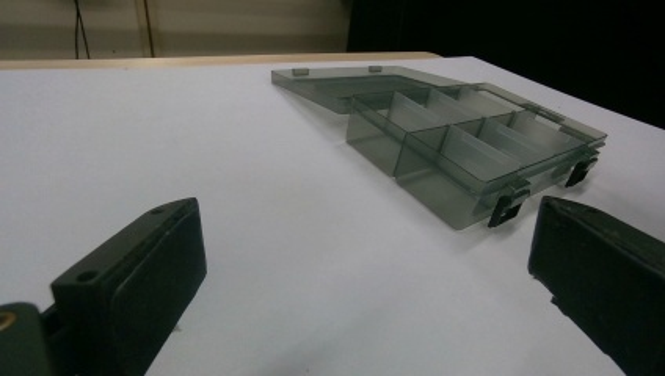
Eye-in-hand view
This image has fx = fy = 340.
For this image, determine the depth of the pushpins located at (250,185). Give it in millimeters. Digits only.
No pushpins in this image
